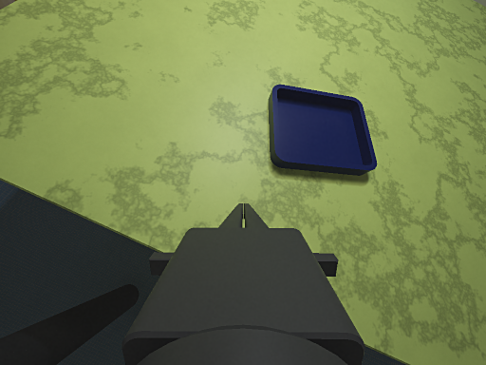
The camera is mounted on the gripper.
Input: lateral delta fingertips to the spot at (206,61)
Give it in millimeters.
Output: Left 60 millimeters.
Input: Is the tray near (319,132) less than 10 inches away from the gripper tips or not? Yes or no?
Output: Yes.
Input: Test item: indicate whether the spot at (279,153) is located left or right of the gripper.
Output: Right.
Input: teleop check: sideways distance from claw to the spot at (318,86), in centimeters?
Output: Right 13.0 centimeters.
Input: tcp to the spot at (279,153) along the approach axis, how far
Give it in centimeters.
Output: 9.1 centimeters.
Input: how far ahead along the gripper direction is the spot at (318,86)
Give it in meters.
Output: 0.208 meters.
